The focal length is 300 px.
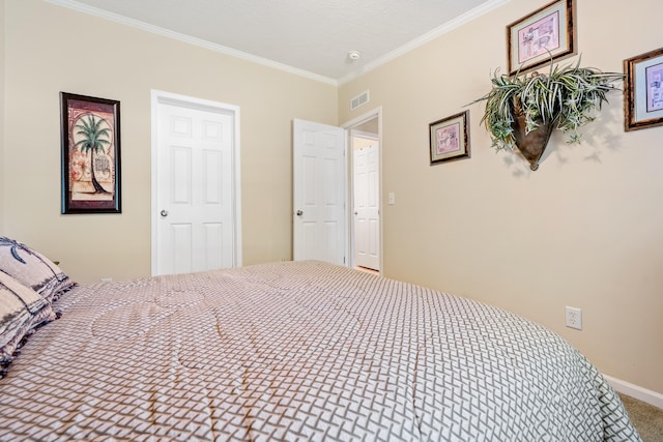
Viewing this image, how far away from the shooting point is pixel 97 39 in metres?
2.51

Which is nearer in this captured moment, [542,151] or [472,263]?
[542,151]

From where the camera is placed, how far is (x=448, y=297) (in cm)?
117

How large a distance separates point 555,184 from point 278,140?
2680 mm

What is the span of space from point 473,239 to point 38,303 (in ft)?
8.42

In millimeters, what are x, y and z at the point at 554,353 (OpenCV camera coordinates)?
(588, 349, 784)

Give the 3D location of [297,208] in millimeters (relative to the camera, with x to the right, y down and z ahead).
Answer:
(-395, -146, 3494)

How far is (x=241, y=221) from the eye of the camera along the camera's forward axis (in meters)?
3.21

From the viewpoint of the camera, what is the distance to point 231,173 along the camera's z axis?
10.5ft

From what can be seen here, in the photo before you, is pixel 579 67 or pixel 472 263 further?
pixel 472 263

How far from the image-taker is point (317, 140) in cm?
366

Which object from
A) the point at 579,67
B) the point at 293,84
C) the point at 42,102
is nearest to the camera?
the point at 579,67

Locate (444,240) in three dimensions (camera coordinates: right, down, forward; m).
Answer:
(1.01, 0.18, 2.66)

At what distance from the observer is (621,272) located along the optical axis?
1702 millimetres

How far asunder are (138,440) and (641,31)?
2661mm

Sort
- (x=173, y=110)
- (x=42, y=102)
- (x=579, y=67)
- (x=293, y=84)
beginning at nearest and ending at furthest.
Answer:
(x=579, y=67)
(x=42, y=102)
(x=173, y=110)
(x=293, y=84)

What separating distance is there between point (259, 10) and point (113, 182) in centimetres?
191

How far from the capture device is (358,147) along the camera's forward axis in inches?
214

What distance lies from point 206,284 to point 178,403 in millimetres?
957

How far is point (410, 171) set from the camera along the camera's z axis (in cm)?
296

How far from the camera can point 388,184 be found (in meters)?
3.20

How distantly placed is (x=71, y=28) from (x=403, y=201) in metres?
3.21
